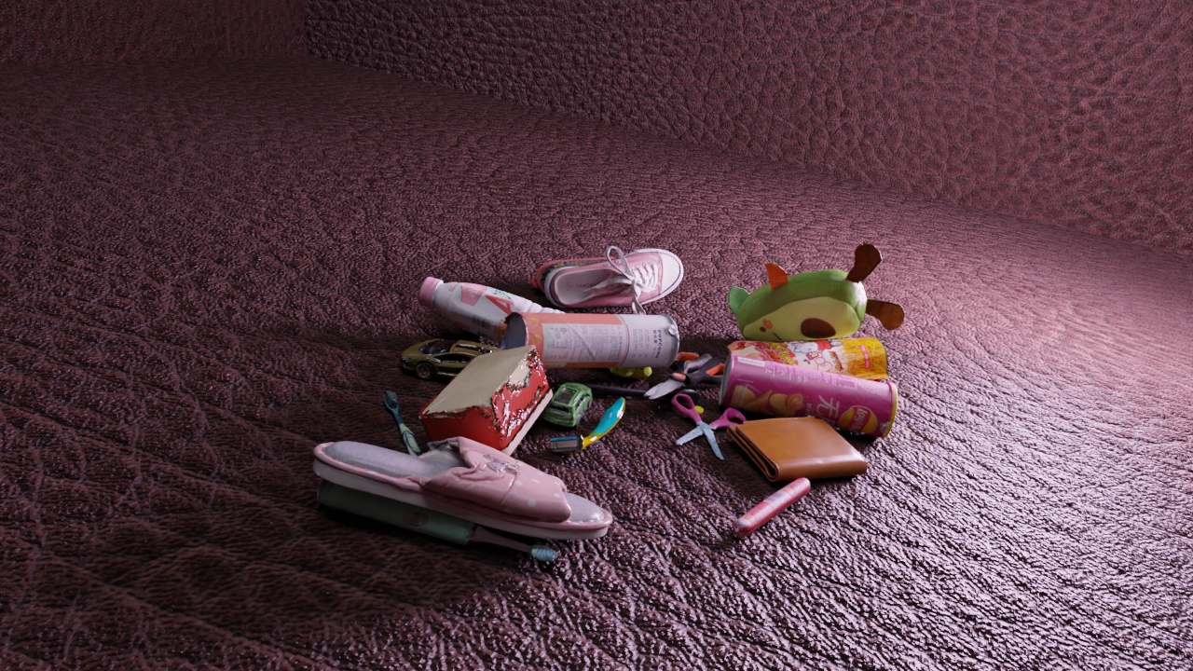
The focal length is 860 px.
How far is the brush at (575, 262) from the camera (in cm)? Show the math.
Opposite edges: (535, 288), (603, 256)
Actual size across the line of sight ~ 12.1 cm
Apparent size = sqrt((603 - 535)**2 + (288 - 256)**2) = 75 px
Distance from the camera = focal length * actual size / apparent size = 860 * 12.1 / 75 = 138.7 cm
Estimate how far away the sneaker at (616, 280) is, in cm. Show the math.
Opposite edges: (531, 281), (683, 274)
Actual size across the line of sight ~ 23.7 cm
Apparent size = sqrt((683 - 531)**2 + (281 - 274)**2) = 152 px
Distance from the camera = focal length * actual size / apparent size = 860 * 23.7 / 152 = 134.1 cm
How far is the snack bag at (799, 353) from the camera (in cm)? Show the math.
Opposite edges: (728, 350), (885, 350)
Actual size across the line of sight ~ 22.3 cm
Apparent size = 885 - 728 = 157 px
Distance from the camera = focal length * actual size / apparent size = 860 * 22.3 / 157 = 122.2 cm
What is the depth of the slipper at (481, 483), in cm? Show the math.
Opposite edges: (315, 445), (608, 528)
Actual size across the line of sight ~ 27.5 cm
Apparent size = sqrt((608 - 315)**2 + (528 - 445)**2) = 305 px
Distance from the camera = focal length * actual size / apparent size = 860 * 27.5 / 305 = 77.5 cm
